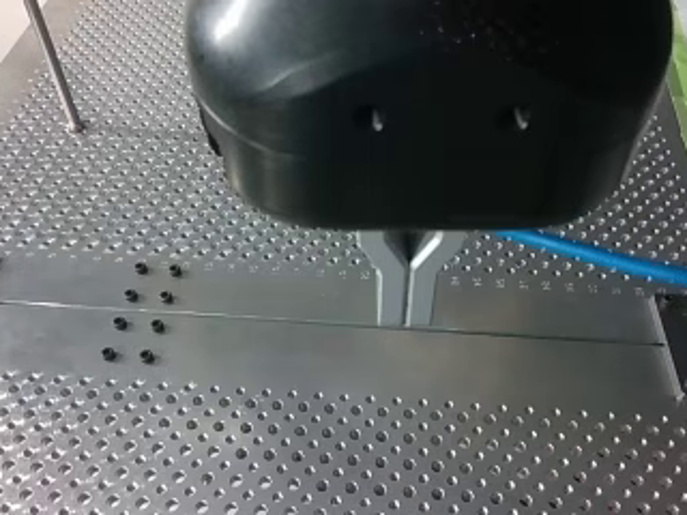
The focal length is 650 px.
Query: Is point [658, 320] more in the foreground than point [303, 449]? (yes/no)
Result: no
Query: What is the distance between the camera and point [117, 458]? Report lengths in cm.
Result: ~46.3 cm
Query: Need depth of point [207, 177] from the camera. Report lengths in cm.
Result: ~66.4 cm
